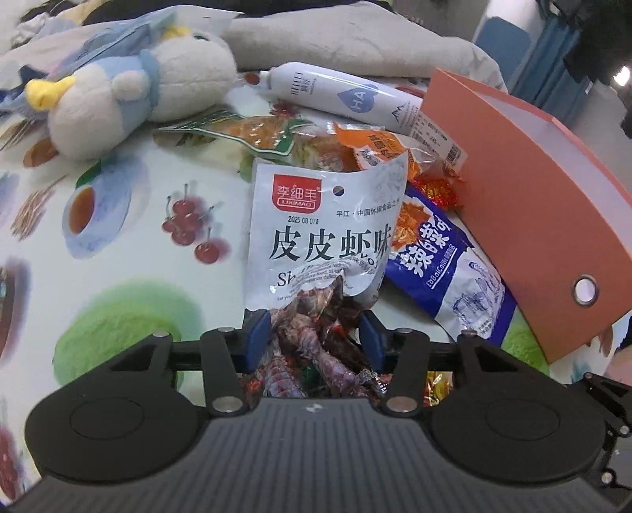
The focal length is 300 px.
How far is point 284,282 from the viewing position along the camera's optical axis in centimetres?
17.1

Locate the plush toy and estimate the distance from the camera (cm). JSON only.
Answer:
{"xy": [130, 91], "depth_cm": 19.4}

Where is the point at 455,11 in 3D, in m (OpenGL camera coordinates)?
(0.972, 1.632, -1.371)

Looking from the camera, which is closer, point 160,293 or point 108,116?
point 160,293

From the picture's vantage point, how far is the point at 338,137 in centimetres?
26.5

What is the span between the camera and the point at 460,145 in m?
0.261

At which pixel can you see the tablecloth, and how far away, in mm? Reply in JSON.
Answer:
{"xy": [130, 253], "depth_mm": 182}

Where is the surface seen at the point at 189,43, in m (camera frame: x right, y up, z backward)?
(-0.128, 0.209, -0.229)

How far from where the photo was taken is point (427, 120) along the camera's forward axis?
0.977 ft

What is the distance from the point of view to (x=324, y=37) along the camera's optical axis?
418 mm

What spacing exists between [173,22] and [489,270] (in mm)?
405

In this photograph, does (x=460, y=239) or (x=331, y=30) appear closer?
(x=460, y=239)

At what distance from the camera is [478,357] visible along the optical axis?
85 mm

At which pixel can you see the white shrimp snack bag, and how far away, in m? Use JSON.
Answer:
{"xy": [322, 229], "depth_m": 0.170}

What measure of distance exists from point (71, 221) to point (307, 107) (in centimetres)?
30.9

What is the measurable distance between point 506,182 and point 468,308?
120 millimetres

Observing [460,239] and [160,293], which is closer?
[160,293]

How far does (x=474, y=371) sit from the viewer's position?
0.070 metres

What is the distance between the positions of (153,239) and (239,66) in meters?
0.351

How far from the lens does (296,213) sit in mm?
175
